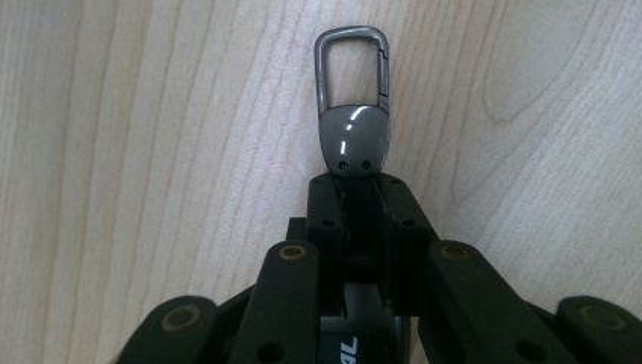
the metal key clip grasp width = 2.0cm
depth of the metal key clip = 8.3cm
